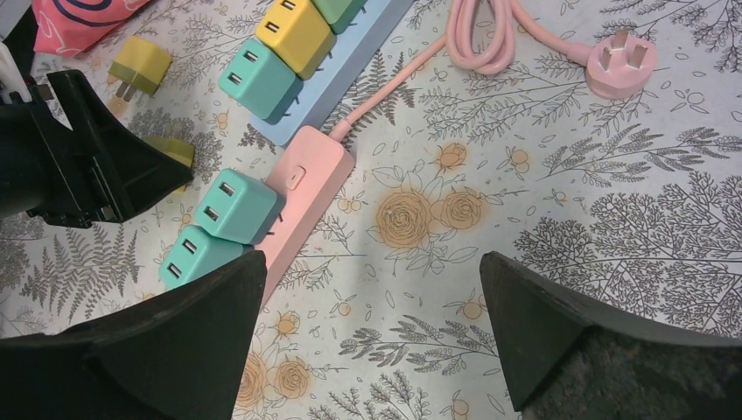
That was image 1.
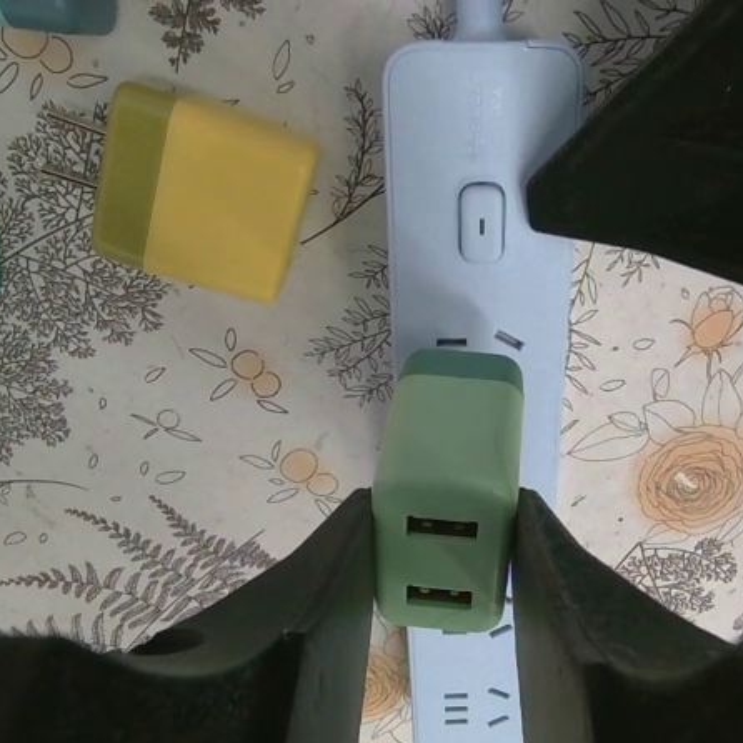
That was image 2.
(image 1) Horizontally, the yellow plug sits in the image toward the left.
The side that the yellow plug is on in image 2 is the left.
